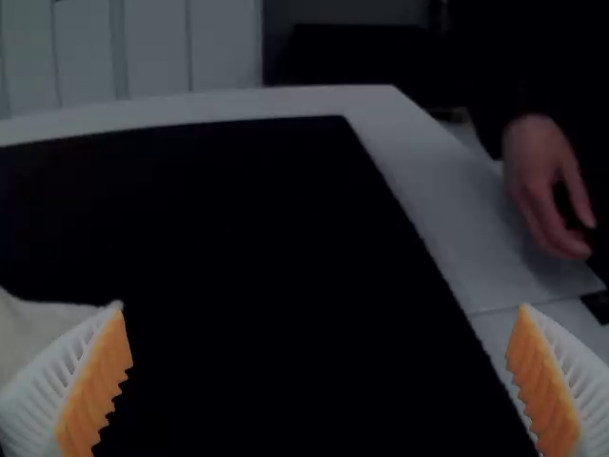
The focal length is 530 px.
farther from camera: the point at (304, 13) or the point at (49, 23)? point at (304, 13)
Along the viewing direction, how far away is the point at (567, 319), in centimeters? Number only. 42
Depth check: is the point at (6, 154) in front of the point at (114, 30) from the camera's point of view? yes
Check whether the point at (49, 50) lies at a greater depth than the point at (368, 135). yes
